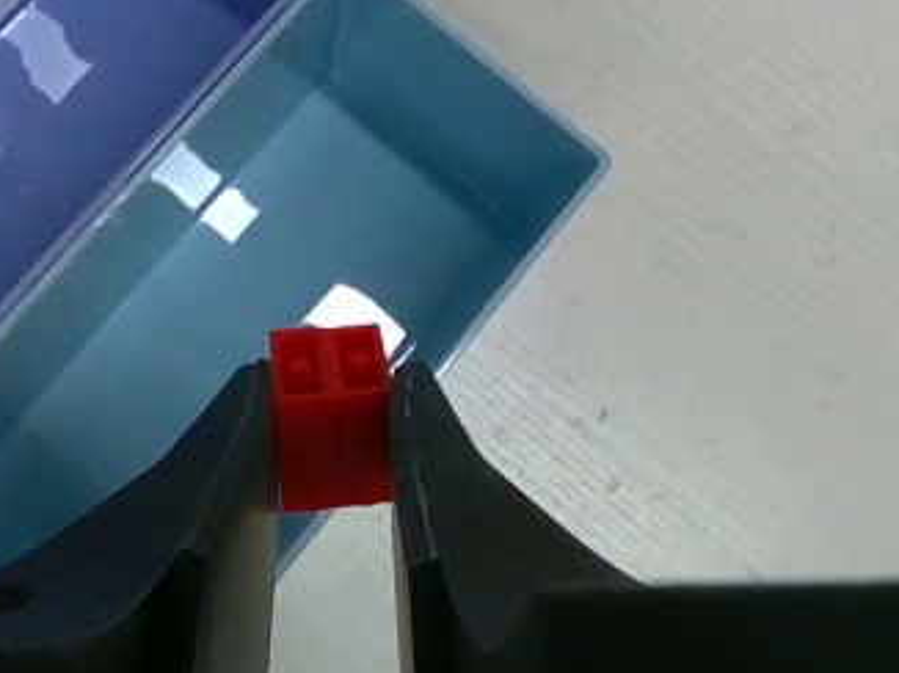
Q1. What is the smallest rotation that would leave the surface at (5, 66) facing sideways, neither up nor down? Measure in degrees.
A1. roughly 89°

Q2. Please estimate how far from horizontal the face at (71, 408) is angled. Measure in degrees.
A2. roughly 1°

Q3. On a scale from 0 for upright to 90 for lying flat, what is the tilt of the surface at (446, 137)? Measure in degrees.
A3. roughly 3°

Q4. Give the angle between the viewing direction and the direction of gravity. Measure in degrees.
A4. roughly 12°

